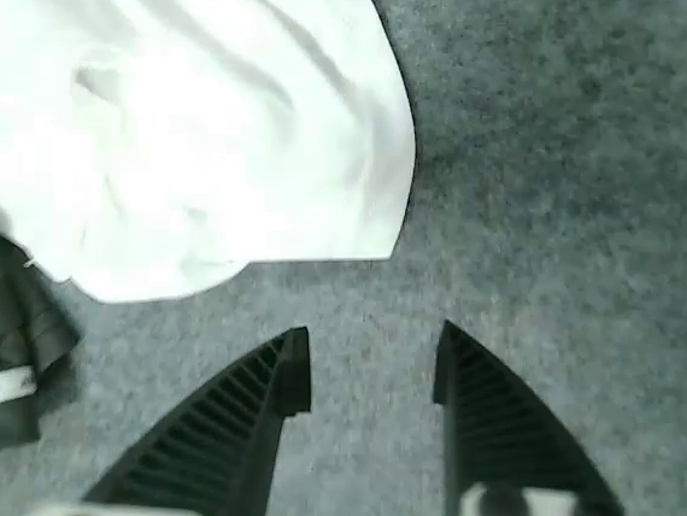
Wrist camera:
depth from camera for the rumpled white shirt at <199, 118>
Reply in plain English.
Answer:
180 mm or so.
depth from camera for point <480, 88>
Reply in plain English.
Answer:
181 mm or so.
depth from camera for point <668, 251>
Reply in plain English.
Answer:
178 mm or so.
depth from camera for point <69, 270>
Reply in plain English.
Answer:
201 mm or so.
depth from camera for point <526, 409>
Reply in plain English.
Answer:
99 mm or so.
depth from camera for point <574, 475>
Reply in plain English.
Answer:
83 mm or so.
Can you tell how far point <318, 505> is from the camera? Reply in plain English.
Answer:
It's 210 mm away.
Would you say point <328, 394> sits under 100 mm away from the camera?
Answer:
no
